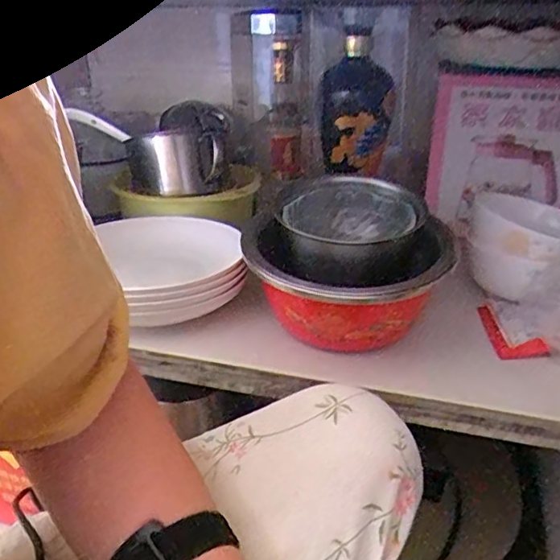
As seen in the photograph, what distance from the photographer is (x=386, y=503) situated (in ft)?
1.108

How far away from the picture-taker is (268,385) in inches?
18.94

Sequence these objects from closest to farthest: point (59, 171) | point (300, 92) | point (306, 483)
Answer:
point (59, 171), point (306, 483), point (300, 92)

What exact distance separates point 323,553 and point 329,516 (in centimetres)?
2.0

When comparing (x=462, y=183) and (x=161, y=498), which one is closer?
(x=161, y=498)

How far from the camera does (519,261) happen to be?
528mm

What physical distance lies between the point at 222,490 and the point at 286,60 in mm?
609

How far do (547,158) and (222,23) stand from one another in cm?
49.0

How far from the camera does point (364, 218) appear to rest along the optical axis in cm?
52.8

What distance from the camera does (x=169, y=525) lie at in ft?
0.974

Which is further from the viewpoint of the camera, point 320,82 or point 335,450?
point 320,82

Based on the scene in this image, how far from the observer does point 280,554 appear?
0.317m

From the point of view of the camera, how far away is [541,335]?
492mm

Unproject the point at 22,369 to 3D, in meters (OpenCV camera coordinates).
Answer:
(-0.106, 0.037, 0.226)

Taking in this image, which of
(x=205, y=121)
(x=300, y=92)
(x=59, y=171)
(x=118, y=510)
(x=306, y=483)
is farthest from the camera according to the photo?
(x=205, y=121)

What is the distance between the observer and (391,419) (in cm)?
36.7

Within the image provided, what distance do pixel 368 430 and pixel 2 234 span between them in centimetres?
24.5

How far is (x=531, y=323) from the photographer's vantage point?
511 millimetres

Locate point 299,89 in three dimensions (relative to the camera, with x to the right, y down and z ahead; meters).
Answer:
(0.027, -0.258, 0.749)

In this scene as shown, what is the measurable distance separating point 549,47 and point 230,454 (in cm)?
61.8

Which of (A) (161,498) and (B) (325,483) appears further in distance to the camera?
(B) (325,483)

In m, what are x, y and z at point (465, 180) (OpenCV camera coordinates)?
(0.240, -0.128, 0.713)

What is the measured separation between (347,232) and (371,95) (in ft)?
0.767
